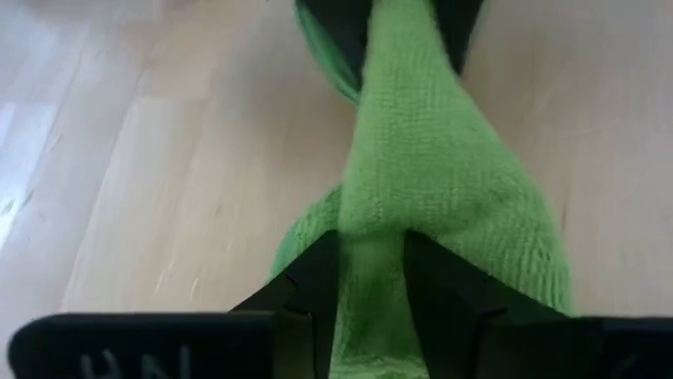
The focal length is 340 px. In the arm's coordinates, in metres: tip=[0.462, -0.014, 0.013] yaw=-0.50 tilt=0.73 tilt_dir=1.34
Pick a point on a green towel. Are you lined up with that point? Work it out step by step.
Green towel: at (421, 179)
Where the gripper would land, going straight down: (371, 252)
Offset right in the image ≈ 0.018 m
Offset up in the image ≈ 0.020 m
Image right, in the arm's axes = (cos(yaw), sin(yaw)) = (cos(-0.50), sin(-0.50)) = (0.878, -0.479)
Image up, in the arm's axes = (-sin(yaw), cos(yaw)) = (0.479, 0.878)
Move = offset right · image right + offset up · image up = 0.018 · (0.878, -0.479) + 0.020 · (0.479, 0.878) = (0.025, 0.009) m
New position = tip + move = (0.462, -0.014) + (0.025, 0.009) = (0.487, -0.005) m
Distance to move = √(0.025² + 0.009²) = 0.027 m
Lined up (within 0.02 m)? 0.027 ≥ 0.02, so no
